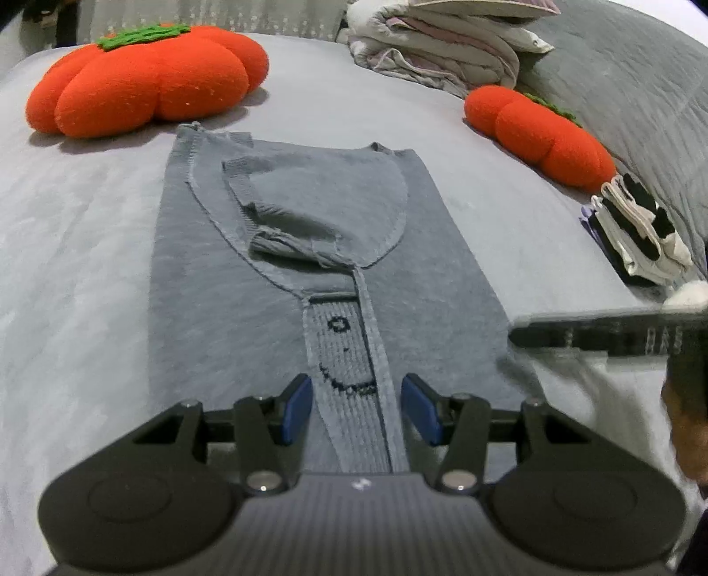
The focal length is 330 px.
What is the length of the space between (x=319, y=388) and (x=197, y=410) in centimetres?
8.6

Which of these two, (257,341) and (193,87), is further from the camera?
(193,87)

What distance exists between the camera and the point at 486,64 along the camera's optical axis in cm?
76.9

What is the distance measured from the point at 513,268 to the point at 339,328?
20.8cm

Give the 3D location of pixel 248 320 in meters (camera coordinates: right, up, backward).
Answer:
(-0.064, -0.009, -0.178)

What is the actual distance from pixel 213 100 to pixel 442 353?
1.201ft

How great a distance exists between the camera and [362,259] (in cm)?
22.6

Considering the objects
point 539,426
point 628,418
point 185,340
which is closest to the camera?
point 539,426

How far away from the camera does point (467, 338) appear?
0.217m

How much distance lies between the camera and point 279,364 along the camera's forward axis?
0.168m

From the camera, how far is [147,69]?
23.7 centimetres

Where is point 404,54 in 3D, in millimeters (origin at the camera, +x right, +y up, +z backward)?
(122, 719, -746)

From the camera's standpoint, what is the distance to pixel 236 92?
0.329 metres

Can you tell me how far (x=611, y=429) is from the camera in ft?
0.703

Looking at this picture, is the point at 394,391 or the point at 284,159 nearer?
the point at 394,391

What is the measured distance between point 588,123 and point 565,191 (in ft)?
1.313

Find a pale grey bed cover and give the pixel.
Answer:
(79, 231)

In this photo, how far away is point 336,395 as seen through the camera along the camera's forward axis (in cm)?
17.0
